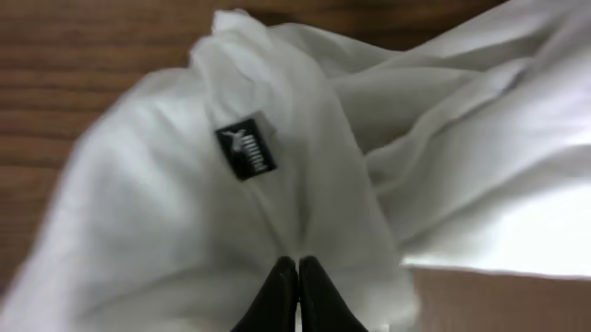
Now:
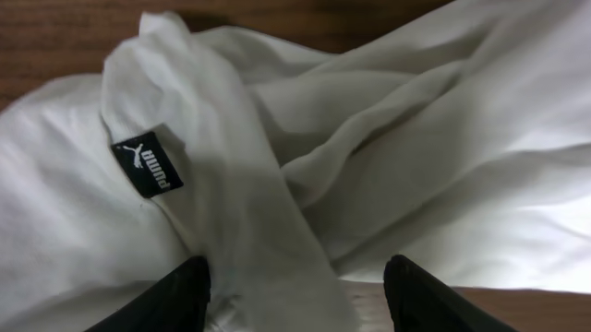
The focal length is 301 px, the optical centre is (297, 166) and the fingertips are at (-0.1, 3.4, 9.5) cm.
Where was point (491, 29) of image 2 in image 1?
[556, 27]
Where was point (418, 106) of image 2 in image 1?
[486, 102]
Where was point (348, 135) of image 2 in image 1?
[426, 128]
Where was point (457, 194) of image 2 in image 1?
[516, 183]
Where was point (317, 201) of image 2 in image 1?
[392, 188]
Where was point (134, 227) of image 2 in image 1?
[230, 207]
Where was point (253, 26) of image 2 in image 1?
[314, 22]
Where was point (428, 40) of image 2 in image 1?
[491, 37]
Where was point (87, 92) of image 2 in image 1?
[188, 84]
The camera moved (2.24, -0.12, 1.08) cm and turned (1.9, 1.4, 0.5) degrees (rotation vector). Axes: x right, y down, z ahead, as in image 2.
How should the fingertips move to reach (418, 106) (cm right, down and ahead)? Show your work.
Match in image 1: (486, 102)
Lens distortion: small
Without the rotation = (486, 102) rotated by (-1.9, -1.4, -0.5) degrees = (474, 112)
Parallax in x = 474 − 418 = 56 px
Pixels from centre = 474 − 297 = 177 px
Depth = (focal length × move right − pixels from centre × move ahead) / parallax = (301 × 2.24 − 177 × 1.08) / 56 = (674.24 − 191.16) / 56 = 483.08 / 56 = 8.6 cm
Right of the camera = (x − centre x) × depth / focal length = (418 − 297) × 8.6 / 301 = 3.5 cm
Down from the camera = (y − centre y) × depth / focal length = (106 − 166) × 8.6 / 301 = -1.7 cm
Offset = (right, down, depth) − fingertips = (3.5, -1.7, 8.6) − (-0.1, 3.4, 9.5) = (3.6, -5.1, -0.9) cm
Between the fingers? no
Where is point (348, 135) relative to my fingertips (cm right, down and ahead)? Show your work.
Match in image 1: (426, 128)
Lens distortion: small
Without the rotation = (426, 128) rotated by (-1.9, -1.4, -0.5) degrees = (417, 137)
Parallax in x = 417 − 348 = 69 px
Pixels from centre = 417 − 297 = 120 px
Depth = (focal length × move right − pixels from centre × move ahead) / parallax = (301 × 2.24 − 120 × 1.08) / 69 = (674.24 − 129.6) / 69 = 544.64 / 69 = 7.9 cm
Right of the camera = (x − centre x) × depth / focal length = (348 − 297) × 7.9 / 301 = 1.3 cm
Down from the camera = (y − centre y) × depth / focal length = (135 − 166) × 7.9 / 301 = -0.8 cm
Offset = (right, down, depth) − fingertips = (1.3, -0.8, 7.9) − (-0.1, 3.4, 9.5) = (1.4, -4.2, -1.6) cm
Between the fingers? no
